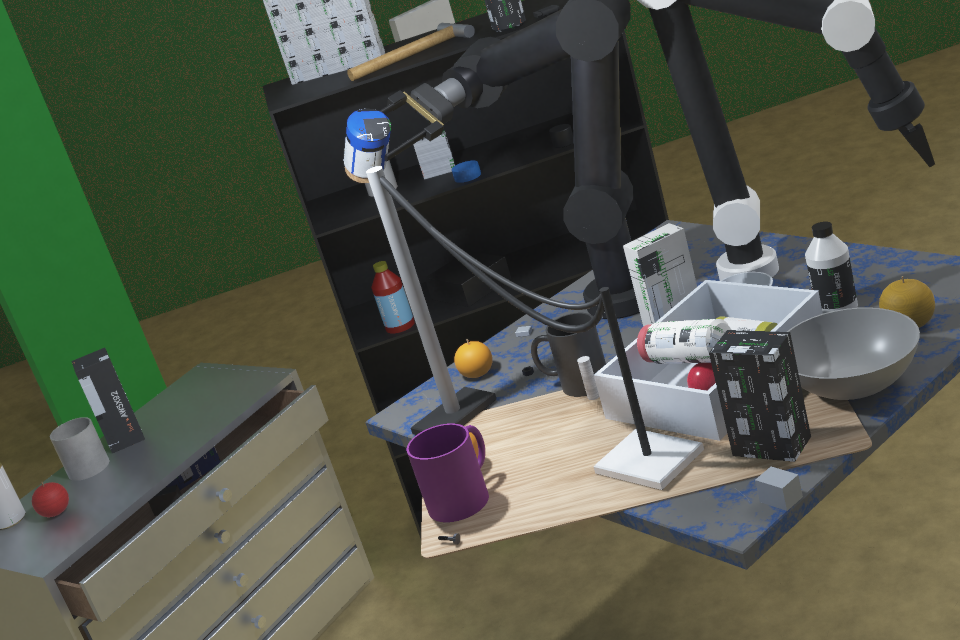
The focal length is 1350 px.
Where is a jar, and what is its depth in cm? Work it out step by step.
Pixel: (680, 340)
Endpoints: (683, 321), (684, 362)
Size in the image = sqrt((684 - 683)^2 + (362 - 321)^2) = 41 px
Actual size ≈ 5.8 cm
Distance = focal length * actual size / size in the image = 1350 * 5.8 / 41 = 191.0 cm
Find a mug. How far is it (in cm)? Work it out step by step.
Pixel: (449, 473)
Endpoints: (438, 425), (469, 516)
Size in the image = sqrt((469 - 438)^2 + (516 - 425)^2) = 96 px
Actual size ≈ 13.6 cm
Distance = focal length * actual size / size in the image = 1350 * 13.6 / 96 = 191.2 cm
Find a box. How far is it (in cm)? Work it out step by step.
Pixel: (660, 271)
Endpoints: (652, 231), (671, 308)
Size in the image = sqrt((671 - 652)^2 + (308 - 231)^2) = 79 px
Actual size ≈ 12.7 cm
Distance = focal length * actual size / size in the image = 1350 * 12.7 / 79 = 217.0 cm
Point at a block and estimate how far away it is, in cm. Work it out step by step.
Pixel: (779, 488)
Endpoints: (755, 481), (802, 495)
Size in the image = sqrt((802 - 755)^2 + (495 - 481)^2) = 49 px
Actual size ≈ 6.0 cm
Distance = focal length * actual size / size in the image = 1350 * 6.0 / 49 = 165.3 cm
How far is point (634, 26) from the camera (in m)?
5.098
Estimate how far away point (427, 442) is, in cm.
189.1
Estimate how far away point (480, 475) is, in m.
1.862
